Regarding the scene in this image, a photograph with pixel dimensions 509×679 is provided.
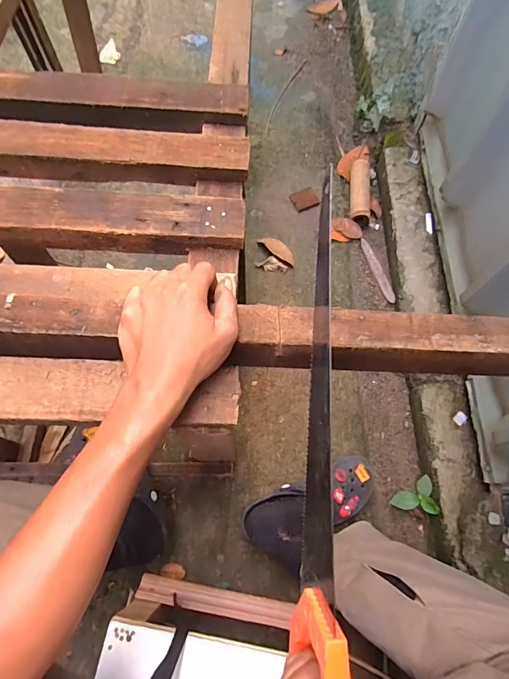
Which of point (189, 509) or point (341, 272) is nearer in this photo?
point (189, 509)

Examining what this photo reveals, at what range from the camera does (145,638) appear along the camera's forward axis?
1.616 ft

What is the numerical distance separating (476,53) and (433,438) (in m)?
0.725

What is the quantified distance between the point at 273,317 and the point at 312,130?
0.964 meters

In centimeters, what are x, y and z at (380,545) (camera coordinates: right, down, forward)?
(18.8, 30.8, 59.9)

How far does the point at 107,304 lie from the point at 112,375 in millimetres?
68

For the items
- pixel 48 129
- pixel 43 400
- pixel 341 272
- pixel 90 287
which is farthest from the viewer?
pixel 341 272

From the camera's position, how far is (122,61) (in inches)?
48.29

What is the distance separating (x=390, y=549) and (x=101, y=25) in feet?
5.388

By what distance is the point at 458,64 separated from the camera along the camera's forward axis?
80.6cm

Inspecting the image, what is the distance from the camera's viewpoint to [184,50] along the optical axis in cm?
125.4

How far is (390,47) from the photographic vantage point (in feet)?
3.727

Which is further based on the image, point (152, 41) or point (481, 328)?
point (152, 41)

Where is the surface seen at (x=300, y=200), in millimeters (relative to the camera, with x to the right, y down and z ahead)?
(119, -357, 1029)

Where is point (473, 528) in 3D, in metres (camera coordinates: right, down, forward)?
(0.373, 0.321, 0.684)

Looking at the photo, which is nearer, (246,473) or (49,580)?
(49,580)

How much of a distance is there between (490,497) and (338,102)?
3.736ft

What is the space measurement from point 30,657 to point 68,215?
408 mm

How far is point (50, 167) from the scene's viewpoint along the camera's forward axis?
50.6 centimetres

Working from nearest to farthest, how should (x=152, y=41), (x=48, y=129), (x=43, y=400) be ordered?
(x=43, y=400) → (x=48, y=129) → (x=152, y=41)

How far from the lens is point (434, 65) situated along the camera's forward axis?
37.05 inches

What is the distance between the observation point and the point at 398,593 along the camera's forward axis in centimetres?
51.1

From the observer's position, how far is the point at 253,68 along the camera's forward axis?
1239mm
